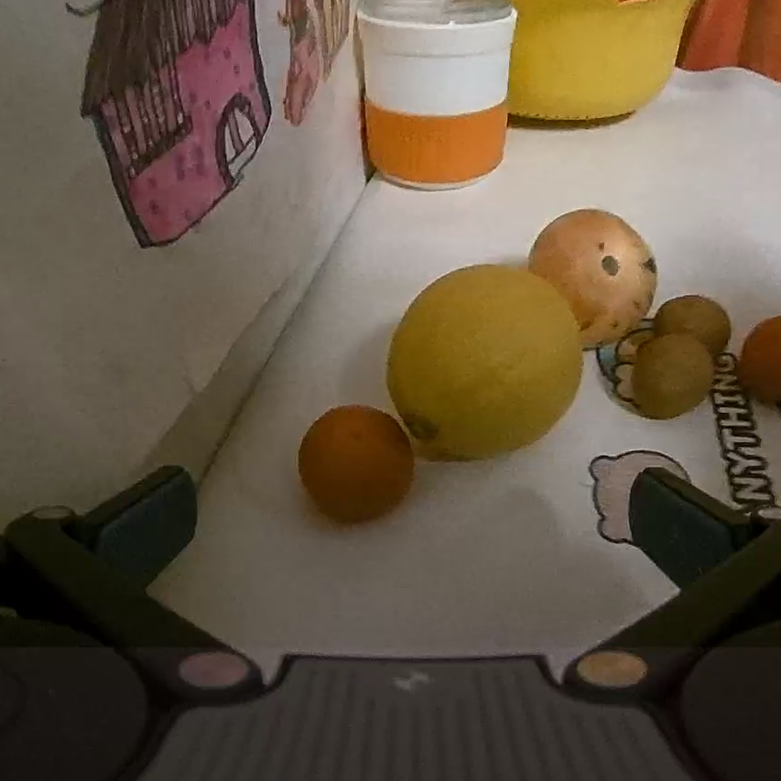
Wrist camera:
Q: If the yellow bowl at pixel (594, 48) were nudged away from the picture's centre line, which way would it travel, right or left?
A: right
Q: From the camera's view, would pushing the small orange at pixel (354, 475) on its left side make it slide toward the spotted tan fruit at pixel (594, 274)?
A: yes
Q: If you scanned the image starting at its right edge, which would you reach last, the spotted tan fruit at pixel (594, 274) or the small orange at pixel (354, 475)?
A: the small orange
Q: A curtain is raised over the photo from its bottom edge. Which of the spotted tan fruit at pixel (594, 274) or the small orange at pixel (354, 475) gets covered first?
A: the small orange
